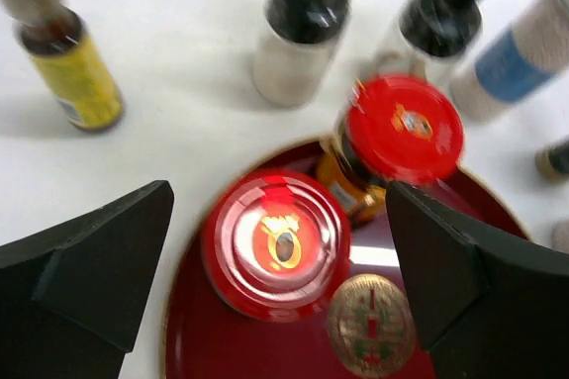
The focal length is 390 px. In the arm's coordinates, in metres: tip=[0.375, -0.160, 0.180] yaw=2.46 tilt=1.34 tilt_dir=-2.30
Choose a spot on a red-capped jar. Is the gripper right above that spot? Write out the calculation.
Red-capped jar: at (275, 235)
Spot straight below the gripper: (266, 209)
Offset right in the picture ≈ 0.005 m
Offset up in the picture ≈ -0.011 m
Picture right, in the arm's axes = (cos(yaw), sin(yaw)) = (cos(2.46), sin(2.46)) = (-0.777, 0.630)
Picture up, in the arm's axes = (-sin(yaw), cos(yaw)) = (-0.630, -0.777)
Move = offset right × picture right + offset up × picture up = 0.005 × (-0.777, 0.630) + (-0.011) × (-0.630, -0.777) = (0.003, 0.012) m
New position = tip + move = (0.375, -0.160) + (0.003, 0.012) = (0.378, -0.148) m
Distance to move = √(0.003² + 0.012²) = 0.012 m
Lined up (within 0.02 m)? 0.012 < 0.02, so yes
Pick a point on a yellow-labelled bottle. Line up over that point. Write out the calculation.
Yellow-labelled bottle: at (51, 32)
Spot straight below the gripper: (266, 209)
Offset right in the picture ≈ -0.120 m
Offset up in the picture ≈ 0.101 m
Picture right, in the arm's axes = (cos(yaw), sin(yaw)) = (cos(2.46), sin(2.46)) = (-0.777, 0.630)
Picture up, in the arm's axes = (-sin(yaw), cos(yaw)) = (-0.630, -0.777)
Move = offset right × picture right + offset up × picture up = -0.120 × (-0.777, 0.630) + 0.101 × (-0.630, -0.777) = (0.030, -0.154) m
New position = tip + move = (0.375, -0.160) + (0.030, -0.154) = (0.405, -0.314) m
Distance to move = √(0.030² + (-0.154)²) = 0.157 m
Lined up to begin with (within 0.02 m)? 0.157 ≥ 0.02, so no
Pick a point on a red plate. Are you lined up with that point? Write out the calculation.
Red plate: at (212, 341)
Spot straight below the gripper: (266, 209)
Offset right in the picture ≈ -0.014 m
Offset up in the picture ≈ -0.055 m
Picture right, in the arm's axes = (cos(yaw), sin(yaw)) = (cos(2.46), sin(2.46)) = (-0.777, 0.630)
Picture up, in the arm's axes = (-sin(yaw), cos(yaw)) = (-0.630, -0.777)
Move = offset right × picture right + offset up × picture up = -0.014 × (-0.777, 0.630) + (-0.055) × (-0.630, -0.777) = (0.046, 0.034) m
New position = tip + move = (0.375, -0.160) + (0.046, 0.034) = (0.421, -0.126) m
Distance to move = √(0.046² + 0.034²) = 0.057 m
Lined up (within 0.02 m)? 0.057 ≥ 0.02, so no
